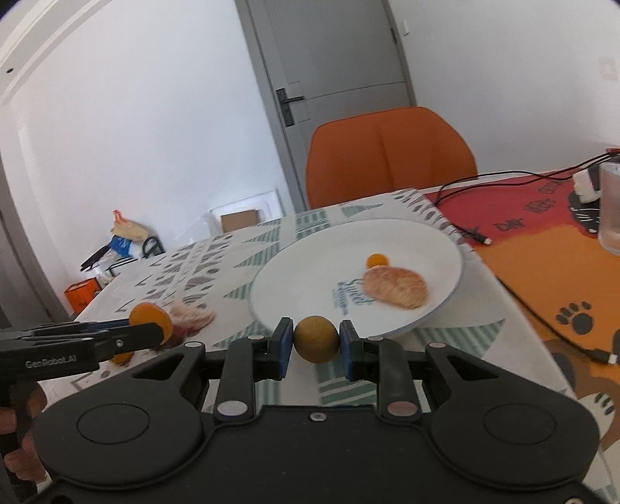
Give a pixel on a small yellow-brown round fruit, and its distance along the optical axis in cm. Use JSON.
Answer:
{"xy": [316, 339], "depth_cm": 12.1}

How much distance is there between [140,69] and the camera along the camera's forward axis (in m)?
1.322

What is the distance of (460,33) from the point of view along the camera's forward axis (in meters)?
0.763

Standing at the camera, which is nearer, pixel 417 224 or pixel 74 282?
pixel 417 224

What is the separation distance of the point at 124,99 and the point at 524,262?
2177mm

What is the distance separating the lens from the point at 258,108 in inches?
59.73

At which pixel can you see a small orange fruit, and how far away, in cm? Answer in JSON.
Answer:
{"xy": [377, 260], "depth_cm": 29.9}

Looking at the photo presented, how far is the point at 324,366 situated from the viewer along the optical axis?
0.723 ft

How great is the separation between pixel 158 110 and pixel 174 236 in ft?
2.862

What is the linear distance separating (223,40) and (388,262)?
175.9 centimetres

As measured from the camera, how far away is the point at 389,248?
32.2 cm

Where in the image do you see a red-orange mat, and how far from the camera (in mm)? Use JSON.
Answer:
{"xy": [543, 264], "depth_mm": 249}

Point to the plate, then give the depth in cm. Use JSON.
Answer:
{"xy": [295, 271], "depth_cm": 32.6}

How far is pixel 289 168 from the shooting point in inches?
65.84

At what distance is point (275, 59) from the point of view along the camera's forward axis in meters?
1.375

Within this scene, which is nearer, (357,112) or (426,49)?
(426,49)

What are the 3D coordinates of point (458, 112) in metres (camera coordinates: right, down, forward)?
(0.626, -0.644, 1.069)

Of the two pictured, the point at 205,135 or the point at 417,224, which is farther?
the point at 205,135

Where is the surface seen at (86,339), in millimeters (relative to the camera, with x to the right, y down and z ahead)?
(-135, 48, 123)

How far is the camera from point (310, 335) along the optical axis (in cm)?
12.2

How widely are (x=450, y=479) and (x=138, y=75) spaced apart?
2153 mm
